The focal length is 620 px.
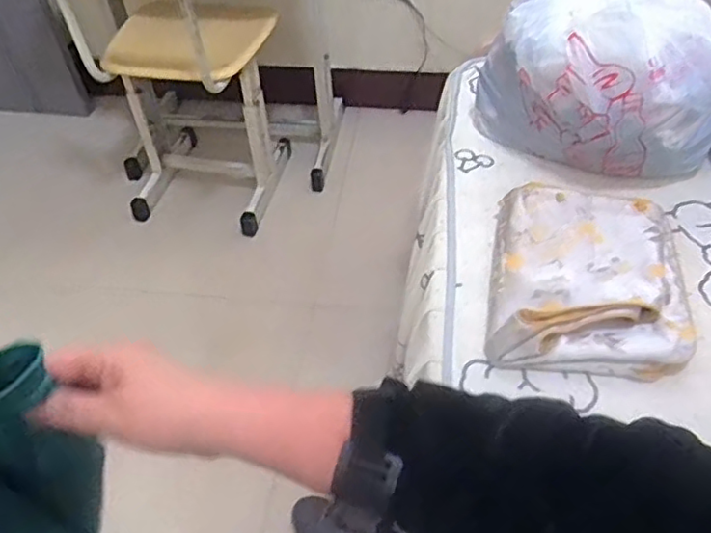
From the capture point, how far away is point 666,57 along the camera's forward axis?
789 millimetres

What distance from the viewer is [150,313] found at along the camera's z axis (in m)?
1.49

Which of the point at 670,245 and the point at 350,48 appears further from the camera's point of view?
the point at 350,48

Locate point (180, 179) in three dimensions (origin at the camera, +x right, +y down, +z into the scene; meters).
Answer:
(-0.461, -0.227, 1.681)

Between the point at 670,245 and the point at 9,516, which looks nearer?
the point at 9,516

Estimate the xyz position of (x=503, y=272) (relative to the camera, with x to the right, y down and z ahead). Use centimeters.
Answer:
(18.9, 0.8, 79.5)

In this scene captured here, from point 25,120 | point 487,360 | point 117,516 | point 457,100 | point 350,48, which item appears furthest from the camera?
point 350,48

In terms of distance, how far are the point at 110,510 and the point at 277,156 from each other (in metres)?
1.01

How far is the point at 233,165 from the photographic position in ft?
5.42

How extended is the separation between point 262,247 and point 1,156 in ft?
2.43

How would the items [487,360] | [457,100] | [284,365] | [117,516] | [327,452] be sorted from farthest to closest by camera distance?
1. [284,365]
2. [457,100]
3. [117,516]
4. [487,360]
5. [327,452]

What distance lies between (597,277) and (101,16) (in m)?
1.41

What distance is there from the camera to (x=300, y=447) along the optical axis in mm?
349

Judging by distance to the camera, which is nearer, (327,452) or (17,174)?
(327,452)

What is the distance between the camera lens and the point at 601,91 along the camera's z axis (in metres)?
0.81

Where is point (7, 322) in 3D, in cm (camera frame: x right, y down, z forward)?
(-77.5, 12.7, 141.3)

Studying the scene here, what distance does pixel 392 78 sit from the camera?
6.145 feet

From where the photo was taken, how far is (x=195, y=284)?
61.55 inches

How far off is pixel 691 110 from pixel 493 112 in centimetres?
29.0

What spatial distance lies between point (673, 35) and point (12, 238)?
1.49 meters

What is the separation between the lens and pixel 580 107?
84.7 cm

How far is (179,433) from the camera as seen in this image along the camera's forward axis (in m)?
0.36

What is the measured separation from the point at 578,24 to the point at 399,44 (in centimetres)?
113.2
